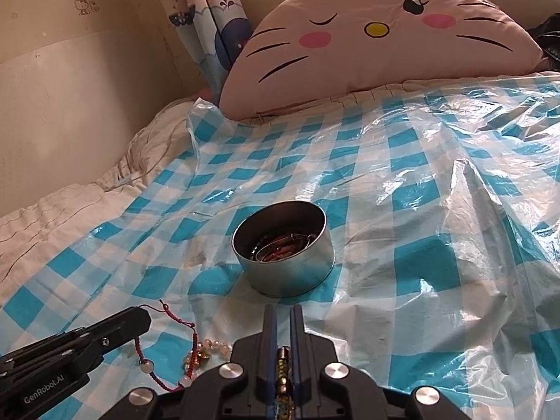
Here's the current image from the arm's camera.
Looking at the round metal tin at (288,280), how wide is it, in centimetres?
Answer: Approximately 8.8cm.
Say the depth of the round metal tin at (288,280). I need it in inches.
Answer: About 10.5in from the camera.
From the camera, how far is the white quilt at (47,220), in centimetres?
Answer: Depth: 44.6cm.
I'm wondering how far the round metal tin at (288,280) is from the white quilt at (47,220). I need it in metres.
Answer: Looks like 0.527m.
